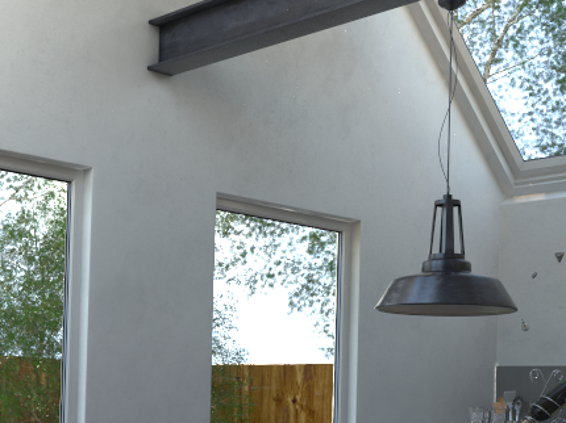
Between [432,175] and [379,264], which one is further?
[432,175]

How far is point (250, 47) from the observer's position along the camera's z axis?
15.3 ft

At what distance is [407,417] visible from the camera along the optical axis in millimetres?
6000

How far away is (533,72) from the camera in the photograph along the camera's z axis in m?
6.34

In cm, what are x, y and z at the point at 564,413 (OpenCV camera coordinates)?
(142, 106, 630)

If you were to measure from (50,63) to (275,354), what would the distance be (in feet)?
5.77

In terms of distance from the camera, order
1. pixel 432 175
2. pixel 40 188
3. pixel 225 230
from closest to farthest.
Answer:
pixel 40 188 → pixel 225 230 → pixel 432 175

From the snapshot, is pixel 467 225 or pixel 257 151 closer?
pixel 257 151

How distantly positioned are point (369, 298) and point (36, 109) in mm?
2114

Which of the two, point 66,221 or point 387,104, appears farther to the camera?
point 387,104

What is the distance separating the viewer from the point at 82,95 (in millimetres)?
4649

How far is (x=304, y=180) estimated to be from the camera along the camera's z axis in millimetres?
5591

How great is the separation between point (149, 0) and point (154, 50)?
0.68 feet

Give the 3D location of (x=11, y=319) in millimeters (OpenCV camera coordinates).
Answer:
(-1038, 407, 4372)

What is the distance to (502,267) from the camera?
6.69 meters

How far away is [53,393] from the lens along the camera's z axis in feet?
14.7

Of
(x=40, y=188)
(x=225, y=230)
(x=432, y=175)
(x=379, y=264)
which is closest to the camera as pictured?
(x=40, y=188)

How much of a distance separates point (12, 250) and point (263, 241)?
1406mm

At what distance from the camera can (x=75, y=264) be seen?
15.1 feet

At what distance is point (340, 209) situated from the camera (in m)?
5.76

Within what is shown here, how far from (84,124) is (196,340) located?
3.45 ft

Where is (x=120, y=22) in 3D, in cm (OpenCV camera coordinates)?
(-65, -77, 484)

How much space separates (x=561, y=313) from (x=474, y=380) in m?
0.55
